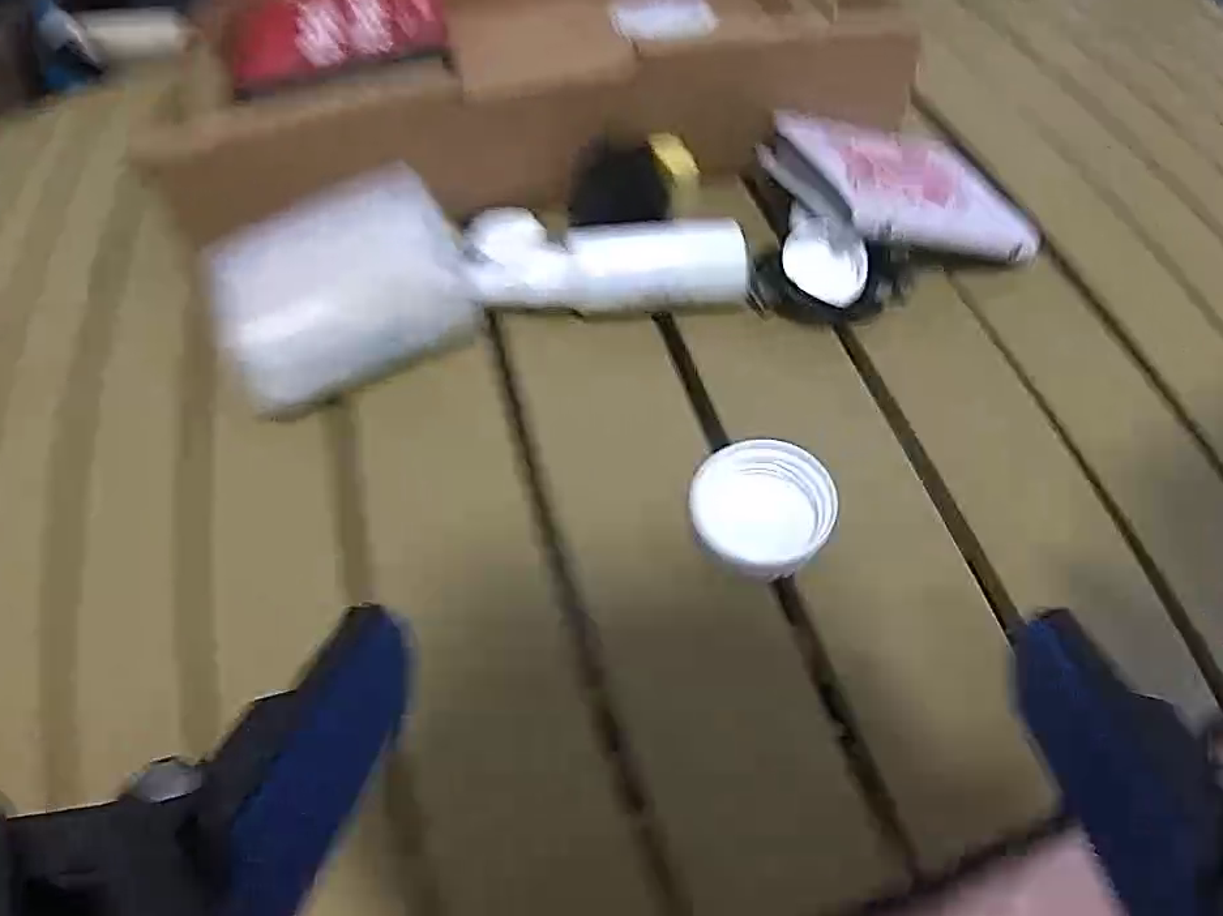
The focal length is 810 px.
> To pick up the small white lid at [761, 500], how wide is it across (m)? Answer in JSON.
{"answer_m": 0.041}
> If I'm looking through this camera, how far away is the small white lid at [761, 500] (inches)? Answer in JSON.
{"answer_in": 8.8}
